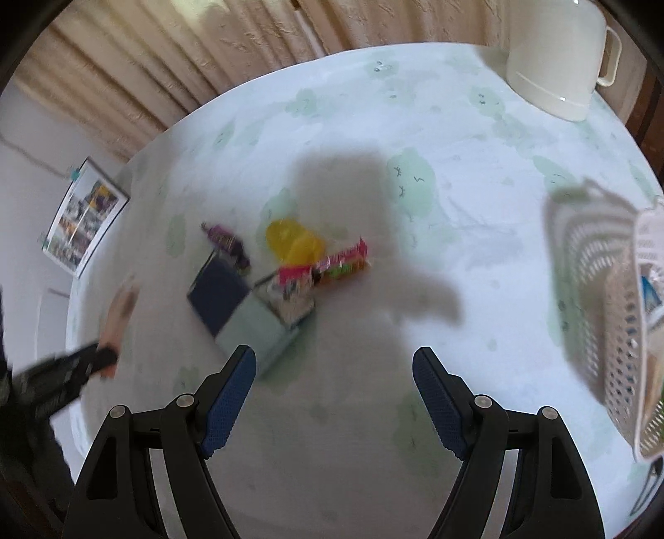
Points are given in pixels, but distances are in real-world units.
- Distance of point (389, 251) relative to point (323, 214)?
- Roughly 66 millimetres
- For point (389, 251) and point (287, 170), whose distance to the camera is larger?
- Point (287, 170)
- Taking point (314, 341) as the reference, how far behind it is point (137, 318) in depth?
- Roughly 80 millimetres
